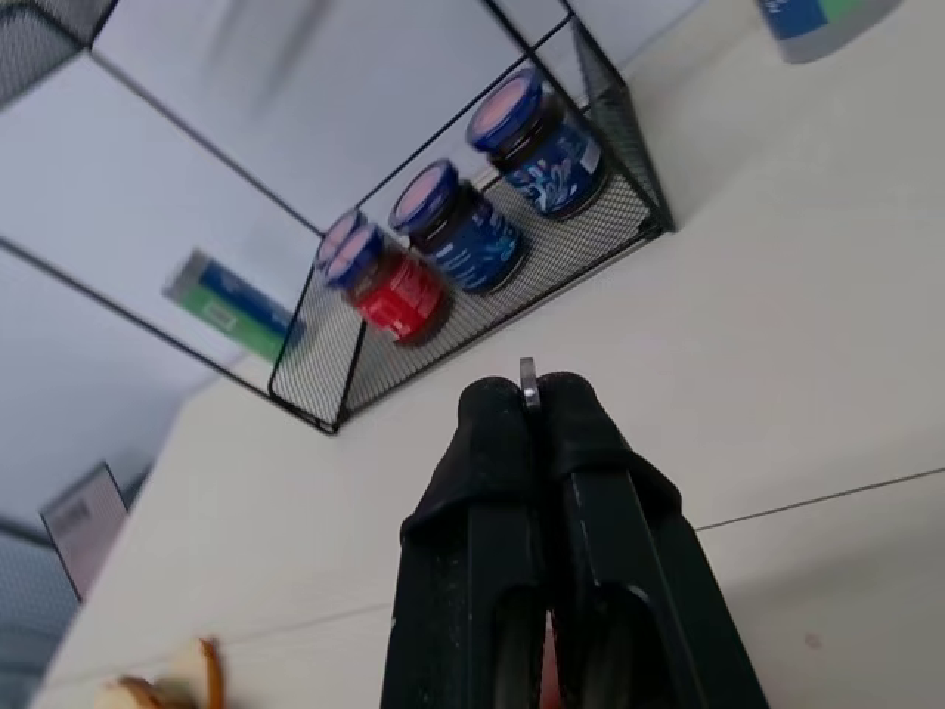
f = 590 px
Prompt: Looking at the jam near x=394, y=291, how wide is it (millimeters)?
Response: The jam near x=394, y=291 measures 55 millimeters across.

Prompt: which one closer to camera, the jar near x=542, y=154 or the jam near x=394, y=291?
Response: From the camera's viewpoint, the closer of the jar near x=542, y=154 and the jam near x=394, y=291 is the jar.

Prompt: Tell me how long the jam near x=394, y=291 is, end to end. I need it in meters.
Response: The overall length of the jam near x=394, y=291 works out to 0.091 meters.

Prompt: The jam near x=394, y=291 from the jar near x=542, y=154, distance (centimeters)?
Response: The distance separating the jam near x=394, y=291 and the jar near x=542, y=154 is roughly 13.3 centimeters.

